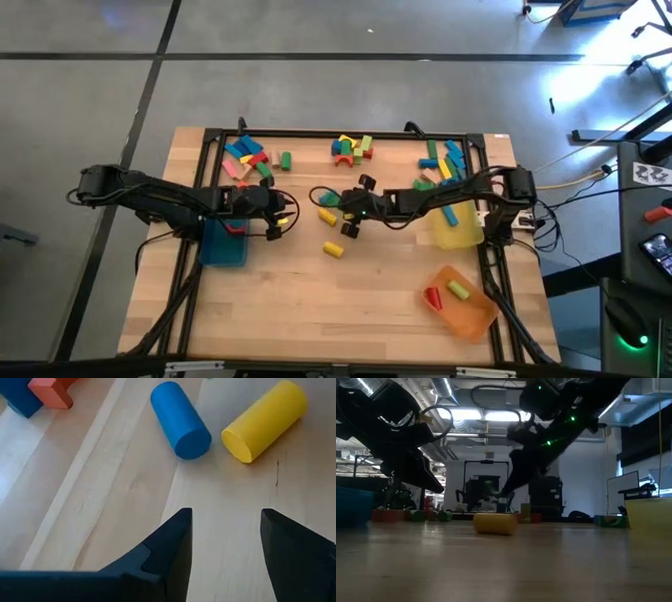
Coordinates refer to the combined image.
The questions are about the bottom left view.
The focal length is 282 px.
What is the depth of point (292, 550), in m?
0.077
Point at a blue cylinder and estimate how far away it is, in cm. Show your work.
Position in the image: (181, 419)
Endpoints: (162, 428), (196, 411)
Apparent size = √((196 - 162)² + (428 - 411)²) = 38 px
Actual size ≈ 2.8 cm
Depth = focal length × actual size / apparent size = 282 × 2.8 / 38 = 20.8 cm
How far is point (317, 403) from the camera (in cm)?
21.8
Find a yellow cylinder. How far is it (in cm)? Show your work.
Position in the image: (263, 420)
Endpoints: (230, 452), (302, 389)
Apparent size = √((302 - 230)² + (452 - 389)²) = 96 px
Actual size ≈ 6.6 cm
Depth = focal length × actual size / apparent size = 282 × 6.6 / 96 = 19.4 cm
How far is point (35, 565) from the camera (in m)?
0.196
